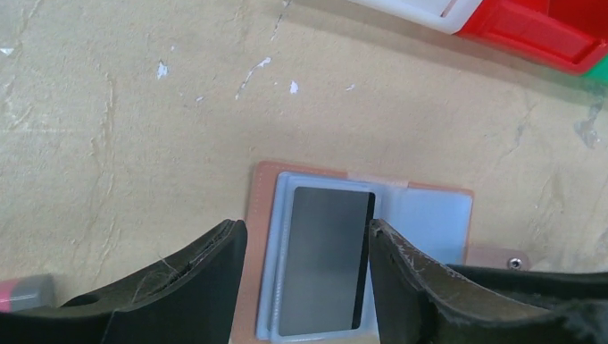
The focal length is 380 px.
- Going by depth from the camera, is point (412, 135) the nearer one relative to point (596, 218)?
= Yes.
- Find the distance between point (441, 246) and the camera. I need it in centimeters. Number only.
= 24.7
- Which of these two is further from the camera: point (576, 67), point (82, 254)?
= point (576, 67)
